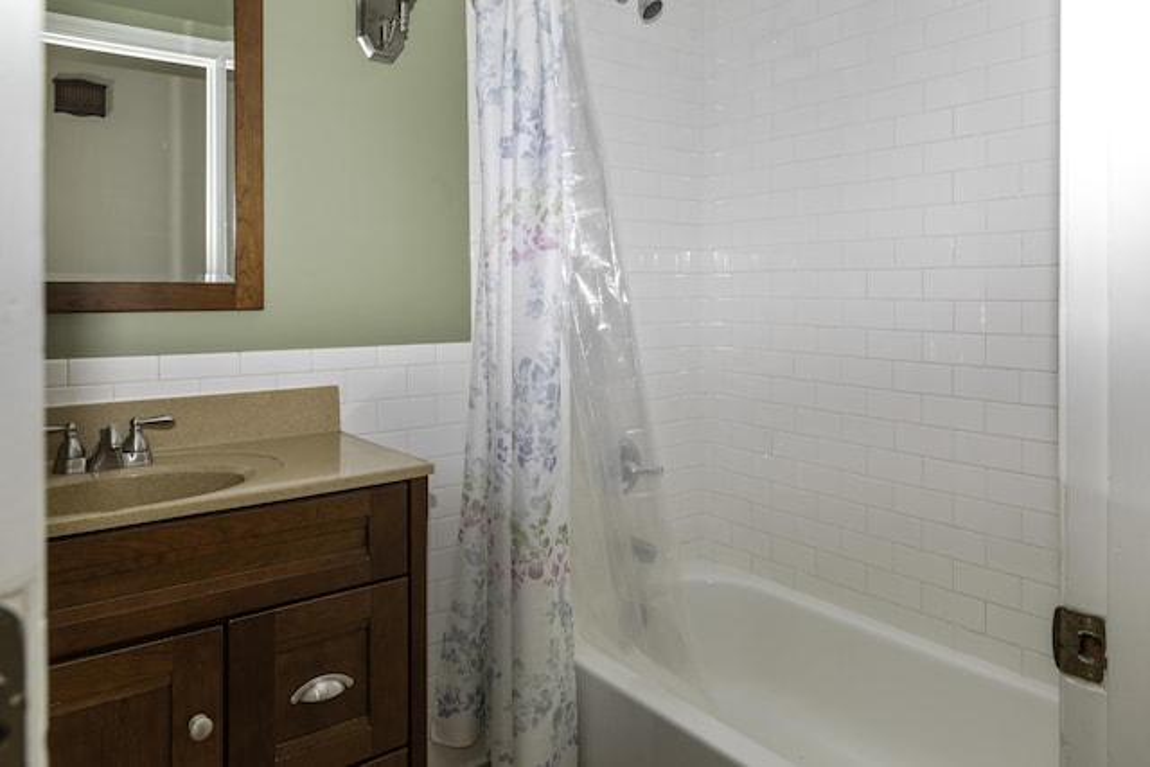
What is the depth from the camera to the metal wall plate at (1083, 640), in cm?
60.4
